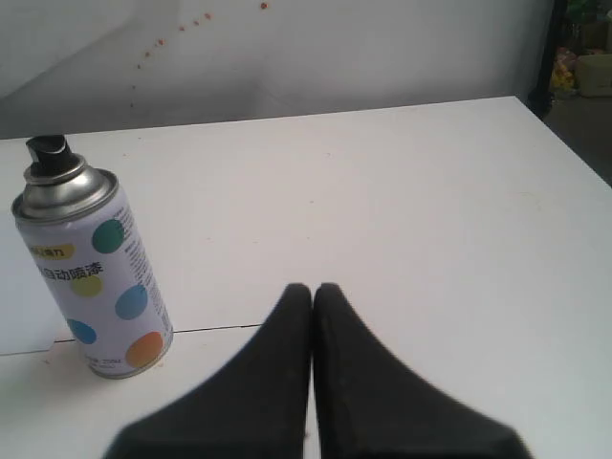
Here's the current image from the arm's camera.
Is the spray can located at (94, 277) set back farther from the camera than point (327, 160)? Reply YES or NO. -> NO
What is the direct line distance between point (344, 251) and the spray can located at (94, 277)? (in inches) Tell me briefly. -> Measured in 3D, the distance from point (344, 251) to the spray can located at (94, 277) is 8.6 inches.
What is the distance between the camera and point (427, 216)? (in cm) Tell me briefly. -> The camera is separated from point (427, 216) by 46.3 centimetres.
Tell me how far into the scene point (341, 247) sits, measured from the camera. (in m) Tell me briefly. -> The z-distance from the camera to point (341, 247) is 0.433 metres.
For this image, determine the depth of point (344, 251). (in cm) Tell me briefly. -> The range from the camera to point (344, 251) is 42.8 centimetres.
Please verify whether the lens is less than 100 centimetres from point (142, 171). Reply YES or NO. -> YES
